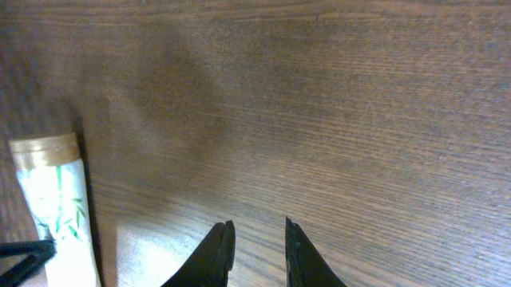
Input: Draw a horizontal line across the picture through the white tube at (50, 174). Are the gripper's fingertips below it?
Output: Yes.
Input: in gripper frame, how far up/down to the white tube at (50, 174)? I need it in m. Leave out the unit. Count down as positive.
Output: +0.045
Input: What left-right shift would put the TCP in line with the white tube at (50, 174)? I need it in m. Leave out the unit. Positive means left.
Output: +0.173
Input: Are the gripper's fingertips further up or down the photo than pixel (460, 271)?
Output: Up.
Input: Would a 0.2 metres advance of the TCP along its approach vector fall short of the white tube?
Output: No.
